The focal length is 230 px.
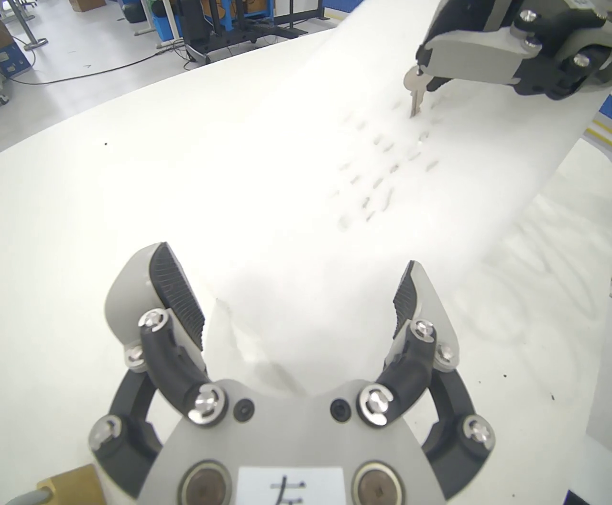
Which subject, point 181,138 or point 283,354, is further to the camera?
point 181,138

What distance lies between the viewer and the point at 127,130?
25.6 cm

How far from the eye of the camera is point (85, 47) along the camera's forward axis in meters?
2.251

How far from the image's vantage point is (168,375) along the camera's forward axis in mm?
64

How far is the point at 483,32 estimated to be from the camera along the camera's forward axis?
108 mm

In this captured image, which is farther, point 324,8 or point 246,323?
point 324,8

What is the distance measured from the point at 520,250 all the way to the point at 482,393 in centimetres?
14.3

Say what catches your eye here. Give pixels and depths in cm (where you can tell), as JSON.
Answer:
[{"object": "brass padlock", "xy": [62, 482]}, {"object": "small silver key", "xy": [414, 94], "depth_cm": 14.0}]

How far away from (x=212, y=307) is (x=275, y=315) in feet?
0.153

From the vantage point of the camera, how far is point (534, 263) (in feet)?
0.657

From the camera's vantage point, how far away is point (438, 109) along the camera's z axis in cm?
15.6

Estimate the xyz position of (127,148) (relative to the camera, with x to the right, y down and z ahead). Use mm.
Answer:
(-185, -114, 240)

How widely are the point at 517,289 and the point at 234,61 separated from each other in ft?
1.585

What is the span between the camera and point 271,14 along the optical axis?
7.442ft

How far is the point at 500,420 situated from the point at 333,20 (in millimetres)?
3752

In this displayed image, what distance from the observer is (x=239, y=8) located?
1860mm

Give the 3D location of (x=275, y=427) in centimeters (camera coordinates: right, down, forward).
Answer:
(-0.5, 4.4, 5.6)
